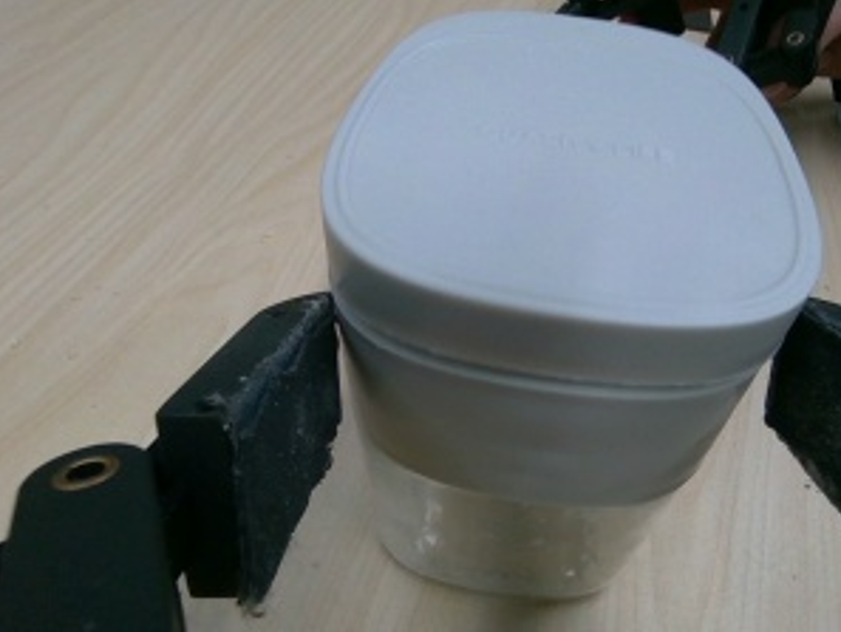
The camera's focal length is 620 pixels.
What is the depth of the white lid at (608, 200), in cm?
8.2
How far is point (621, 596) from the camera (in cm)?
16.2
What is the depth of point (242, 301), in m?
0.219
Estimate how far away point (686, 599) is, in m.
0.163
